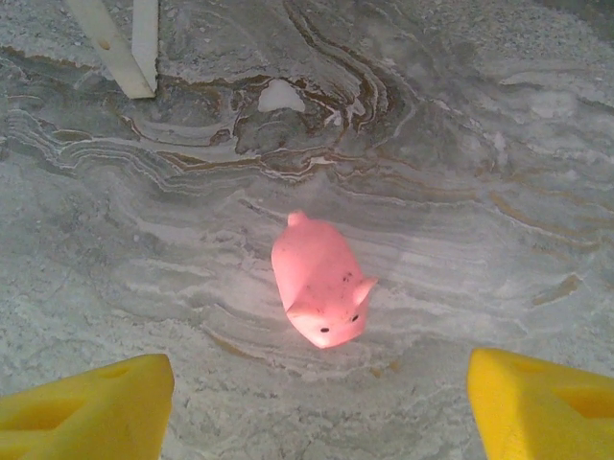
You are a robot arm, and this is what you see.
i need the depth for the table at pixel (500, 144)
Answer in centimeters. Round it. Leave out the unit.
18
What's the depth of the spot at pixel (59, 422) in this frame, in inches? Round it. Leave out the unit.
3
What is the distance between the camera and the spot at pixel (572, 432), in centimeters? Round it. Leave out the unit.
6
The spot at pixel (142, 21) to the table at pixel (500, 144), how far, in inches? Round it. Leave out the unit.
7
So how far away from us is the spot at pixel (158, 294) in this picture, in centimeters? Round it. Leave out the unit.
15
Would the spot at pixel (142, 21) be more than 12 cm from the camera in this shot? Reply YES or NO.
YES
